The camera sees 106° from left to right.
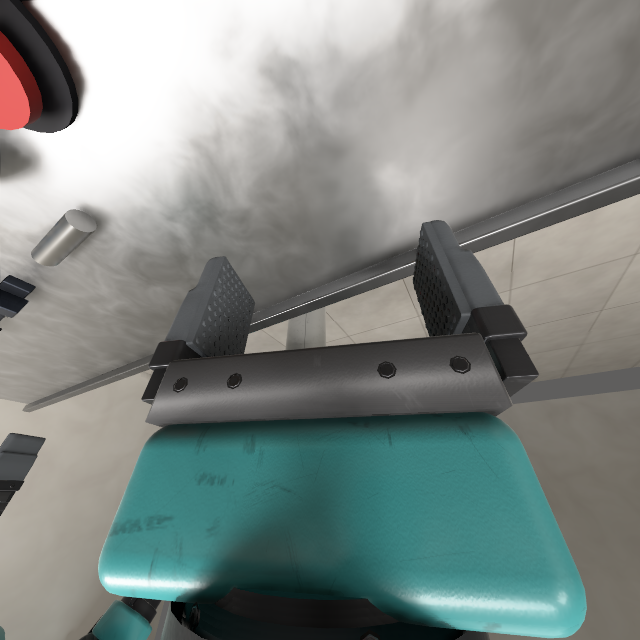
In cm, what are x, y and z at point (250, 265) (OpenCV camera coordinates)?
(-9.7, -7.6, 33.1)

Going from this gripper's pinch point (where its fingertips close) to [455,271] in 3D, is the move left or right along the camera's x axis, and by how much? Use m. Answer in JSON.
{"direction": "right", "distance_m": 0.046}

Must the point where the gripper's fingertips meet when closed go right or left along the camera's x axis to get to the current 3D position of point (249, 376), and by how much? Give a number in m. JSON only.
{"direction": "left", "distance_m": 0.023}

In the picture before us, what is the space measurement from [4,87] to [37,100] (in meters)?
0.01

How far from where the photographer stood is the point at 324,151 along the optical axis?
0.22 m

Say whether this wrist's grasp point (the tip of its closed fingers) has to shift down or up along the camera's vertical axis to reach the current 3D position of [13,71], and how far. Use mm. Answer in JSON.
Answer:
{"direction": "up", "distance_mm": 133}

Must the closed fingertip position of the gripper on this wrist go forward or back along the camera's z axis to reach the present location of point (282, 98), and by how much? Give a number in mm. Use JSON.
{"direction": "forward", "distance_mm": 62}

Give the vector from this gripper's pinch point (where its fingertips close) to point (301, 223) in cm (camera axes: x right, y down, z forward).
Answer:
(-2.4, -8.6, 15.0)

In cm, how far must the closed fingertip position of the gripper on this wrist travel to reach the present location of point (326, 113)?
15.9

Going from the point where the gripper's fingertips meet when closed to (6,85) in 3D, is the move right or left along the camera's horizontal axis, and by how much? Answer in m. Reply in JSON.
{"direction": "left", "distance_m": 0.211}

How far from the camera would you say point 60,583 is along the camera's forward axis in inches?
72.76

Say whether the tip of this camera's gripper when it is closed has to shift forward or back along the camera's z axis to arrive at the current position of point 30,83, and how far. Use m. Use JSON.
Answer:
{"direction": "forward", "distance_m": 0.035}

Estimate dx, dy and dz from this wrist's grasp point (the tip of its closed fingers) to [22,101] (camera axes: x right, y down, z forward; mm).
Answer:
(-209, -124, 37)

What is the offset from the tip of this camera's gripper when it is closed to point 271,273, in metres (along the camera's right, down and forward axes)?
(-0.072, -0.040, 0.215)

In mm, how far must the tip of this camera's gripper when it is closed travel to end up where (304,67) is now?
167

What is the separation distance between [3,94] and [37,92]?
0.72 inches

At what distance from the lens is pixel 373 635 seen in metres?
0.04

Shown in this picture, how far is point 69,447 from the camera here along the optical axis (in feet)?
6.88

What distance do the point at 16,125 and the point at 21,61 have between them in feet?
0.14

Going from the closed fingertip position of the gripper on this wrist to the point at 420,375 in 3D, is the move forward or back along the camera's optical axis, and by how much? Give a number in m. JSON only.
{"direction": "back", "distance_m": 0.069}
